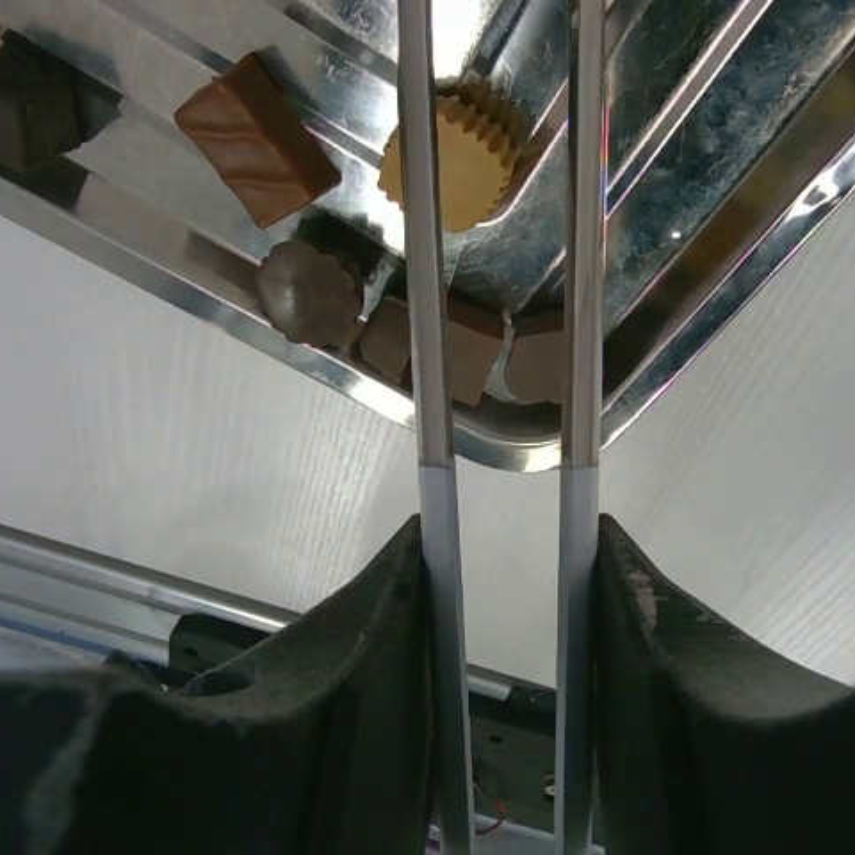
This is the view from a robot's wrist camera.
If the gripper's shell got scuffed by the chocolate seen at (241, 123), which side, right or left in the camera's view, would the scuff most likely be on? -> Left
If the camera pans steadily, which direction, left or right, keeps the chocolate seen at (241, 123) in view the longest? -> Left
